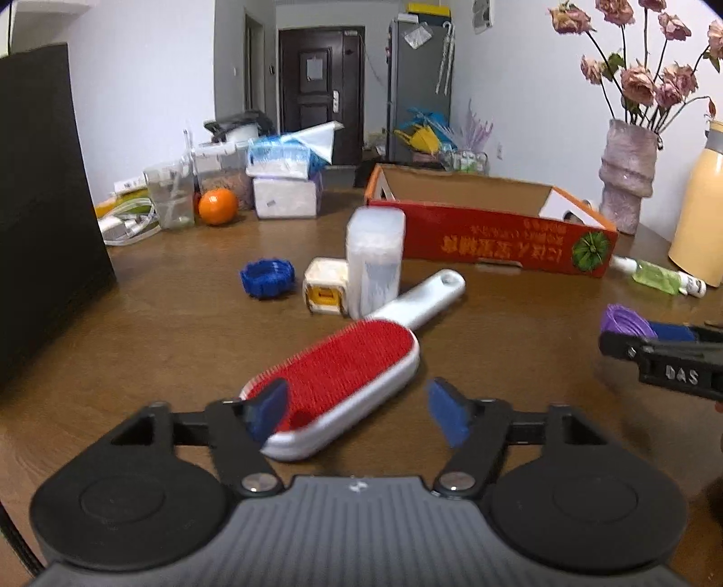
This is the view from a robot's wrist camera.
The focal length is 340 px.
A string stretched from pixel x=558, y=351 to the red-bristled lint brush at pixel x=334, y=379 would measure 20 centimetres.
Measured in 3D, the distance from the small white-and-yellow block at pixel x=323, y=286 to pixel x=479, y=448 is 23 centimetres.
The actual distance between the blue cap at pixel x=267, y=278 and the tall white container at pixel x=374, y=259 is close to 13 centimetres.
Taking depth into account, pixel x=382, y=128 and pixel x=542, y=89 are 344 centimetres apart.
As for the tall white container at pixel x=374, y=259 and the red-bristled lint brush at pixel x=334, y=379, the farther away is the tall white container.
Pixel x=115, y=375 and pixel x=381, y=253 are 24 centimetres apart.
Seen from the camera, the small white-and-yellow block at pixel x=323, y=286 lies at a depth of 29 centimetres.
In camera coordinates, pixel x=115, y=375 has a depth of 22 centimetres.
